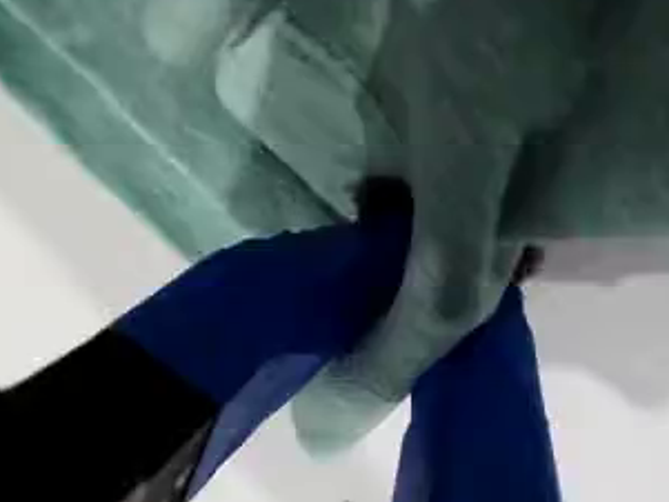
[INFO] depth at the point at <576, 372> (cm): 15.2
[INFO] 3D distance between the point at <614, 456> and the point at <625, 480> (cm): 0.4
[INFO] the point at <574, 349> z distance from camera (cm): 15.1
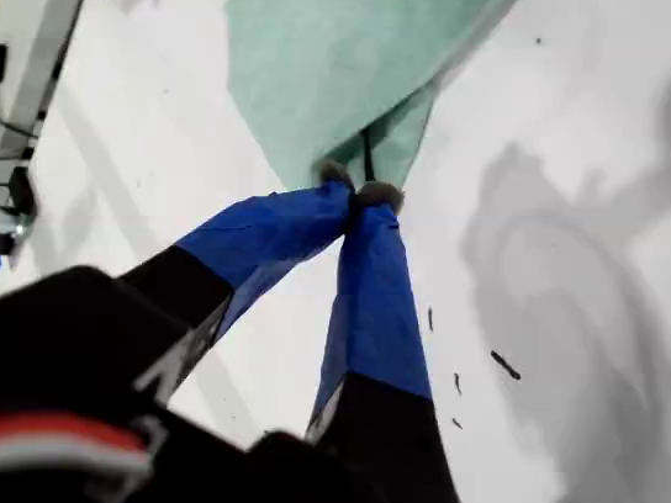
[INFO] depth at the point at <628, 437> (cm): 22.3
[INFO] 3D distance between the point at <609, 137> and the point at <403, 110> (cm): 10.7
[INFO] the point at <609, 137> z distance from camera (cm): 24.5
